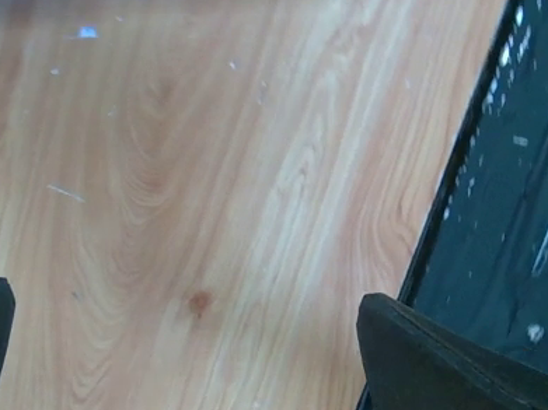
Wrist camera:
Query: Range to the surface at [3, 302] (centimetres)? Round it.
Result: 14cm
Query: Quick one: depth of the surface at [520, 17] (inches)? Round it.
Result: 15in
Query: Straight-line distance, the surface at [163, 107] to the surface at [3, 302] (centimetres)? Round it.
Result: 23cm
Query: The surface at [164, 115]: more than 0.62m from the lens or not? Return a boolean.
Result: false
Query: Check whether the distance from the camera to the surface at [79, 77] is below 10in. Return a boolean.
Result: false
